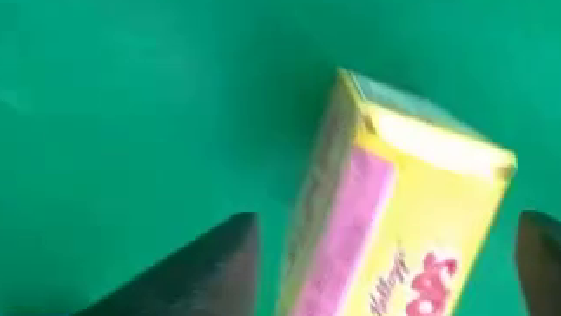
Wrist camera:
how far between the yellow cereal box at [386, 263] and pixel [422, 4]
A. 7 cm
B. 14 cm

B.

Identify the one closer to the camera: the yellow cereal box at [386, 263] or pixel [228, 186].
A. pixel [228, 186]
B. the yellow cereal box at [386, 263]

B.

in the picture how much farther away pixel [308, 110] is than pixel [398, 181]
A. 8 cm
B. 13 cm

B.

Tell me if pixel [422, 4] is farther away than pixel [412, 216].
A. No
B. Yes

B.

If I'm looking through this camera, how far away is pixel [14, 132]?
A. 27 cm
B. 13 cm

A.

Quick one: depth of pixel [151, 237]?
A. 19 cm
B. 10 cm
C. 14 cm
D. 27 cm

D.

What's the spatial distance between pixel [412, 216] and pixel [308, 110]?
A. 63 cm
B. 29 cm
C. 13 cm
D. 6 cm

C.

